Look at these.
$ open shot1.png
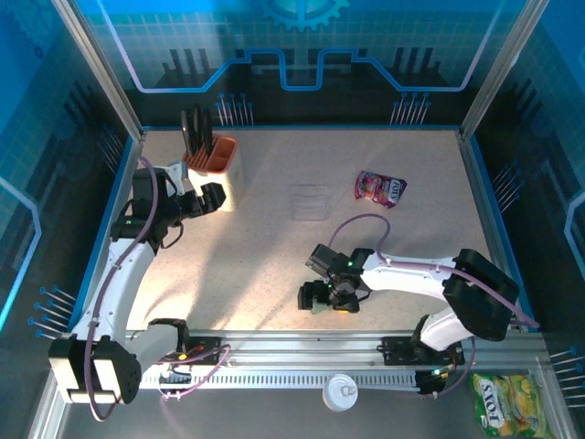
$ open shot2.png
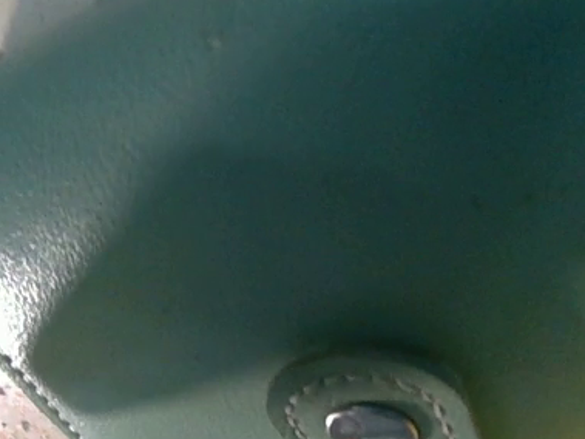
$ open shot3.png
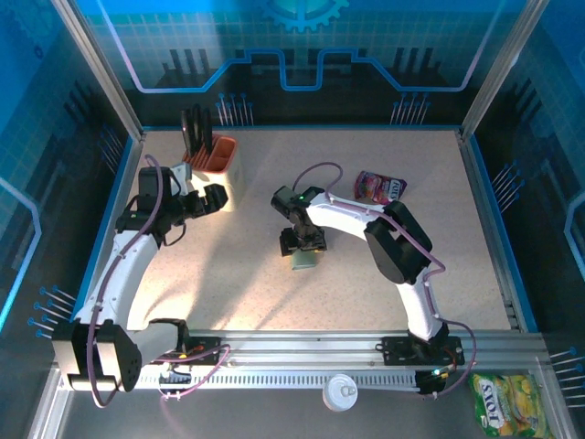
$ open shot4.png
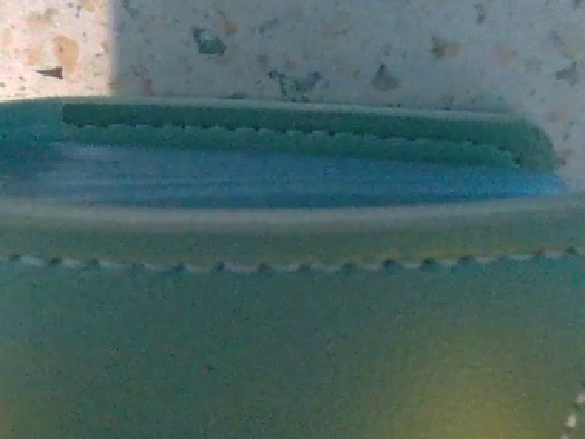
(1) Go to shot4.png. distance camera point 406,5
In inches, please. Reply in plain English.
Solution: Maybe 2.8 inches.
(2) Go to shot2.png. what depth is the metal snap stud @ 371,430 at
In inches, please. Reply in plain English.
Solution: Close to 2.6 inches.
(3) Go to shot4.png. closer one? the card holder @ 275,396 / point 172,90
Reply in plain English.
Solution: Looks like the card holder @ 275,396.
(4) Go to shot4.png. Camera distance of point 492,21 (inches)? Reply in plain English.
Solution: 2.8 inches from the camera.
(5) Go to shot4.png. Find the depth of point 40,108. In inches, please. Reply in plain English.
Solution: About 2.5 inches from the camera.
